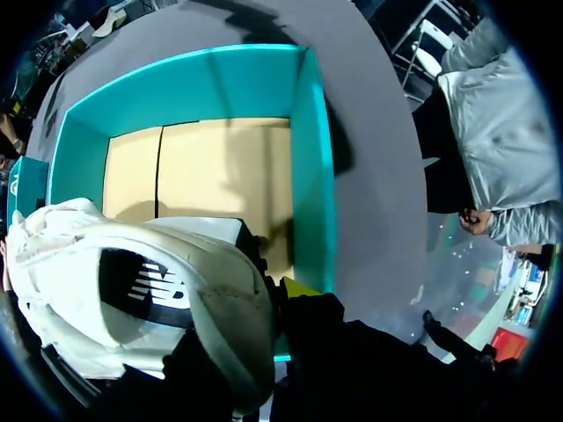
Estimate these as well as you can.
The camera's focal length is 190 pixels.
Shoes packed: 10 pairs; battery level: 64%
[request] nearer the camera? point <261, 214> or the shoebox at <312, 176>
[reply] The shoebox at <312, 176>
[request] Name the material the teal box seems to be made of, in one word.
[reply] Cardboard
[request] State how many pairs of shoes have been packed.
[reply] 10 pairs
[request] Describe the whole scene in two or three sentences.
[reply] A wrist or gripper camera looks down at a grey table holding an open teal box with a tan interior. A white shoe with a black insole and a white logo is in the foreground, partly over the box. A person in a light jacket and dark trousers is at the right, with chairs and clutter in the background.
